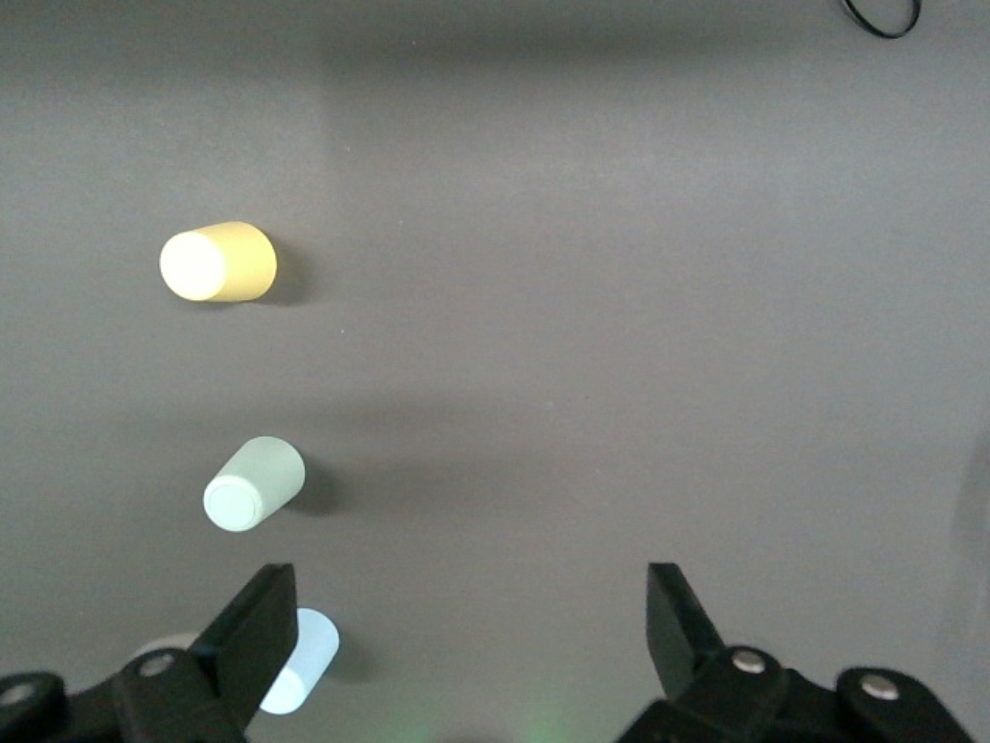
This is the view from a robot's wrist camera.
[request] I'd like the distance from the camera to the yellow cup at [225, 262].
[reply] 0.501 m
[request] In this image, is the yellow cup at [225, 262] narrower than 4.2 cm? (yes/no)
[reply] no
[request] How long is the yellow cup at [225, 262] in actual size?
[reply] 0.102 m
